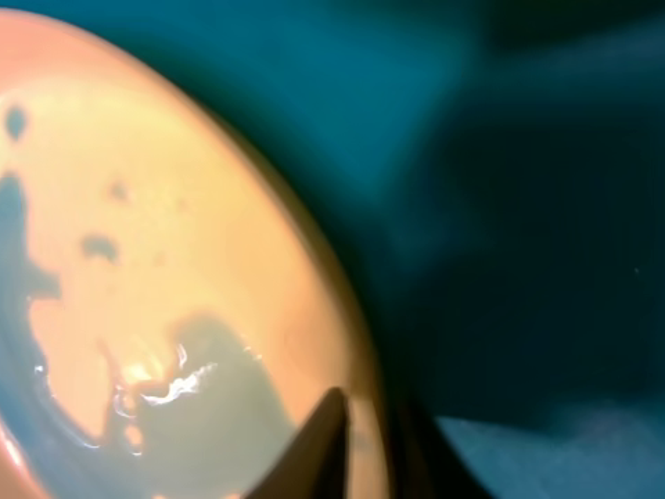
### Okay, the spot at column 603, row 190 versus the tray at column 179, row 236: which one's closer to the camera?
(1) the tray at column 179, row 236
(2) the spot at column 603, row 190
2

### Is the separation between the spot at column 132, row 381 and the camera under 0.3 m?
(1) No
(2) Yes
2

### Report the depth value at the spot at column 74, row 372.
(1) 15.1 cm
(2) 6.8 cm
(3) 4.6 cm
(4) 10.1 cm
1

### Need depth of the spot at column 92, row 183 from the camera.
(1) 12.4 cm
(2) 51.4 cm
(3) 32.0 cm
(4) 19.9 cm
1

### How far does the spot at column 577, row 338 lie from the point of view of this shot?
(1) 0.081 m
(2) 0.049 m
1

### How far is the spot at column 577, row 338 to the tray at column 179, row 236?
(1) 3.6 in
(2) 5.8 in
1

